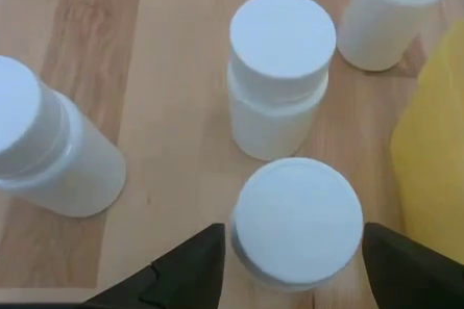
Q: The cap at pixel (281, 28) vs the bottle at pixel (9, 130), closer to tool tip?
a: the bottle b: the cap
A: b: the cap
